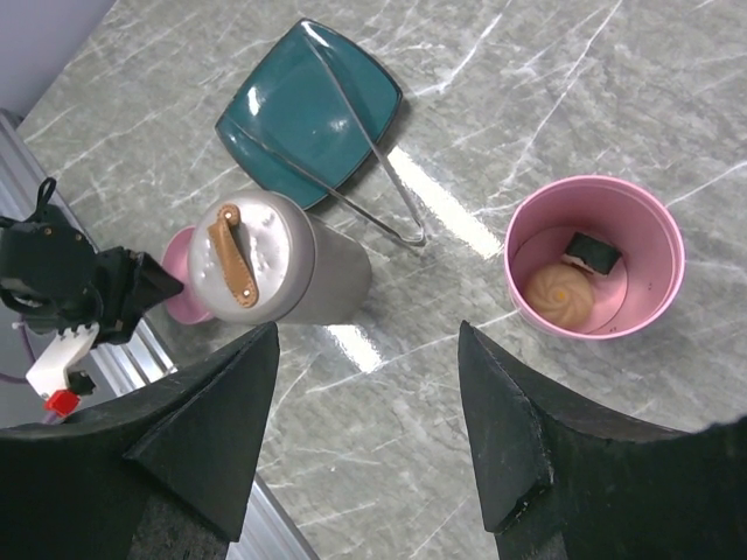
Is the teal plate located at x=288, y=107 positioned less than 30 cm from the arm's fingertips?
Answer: No.
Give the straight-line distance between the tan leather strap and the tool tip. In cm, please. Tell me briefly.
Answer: Close to 21.9 cm.
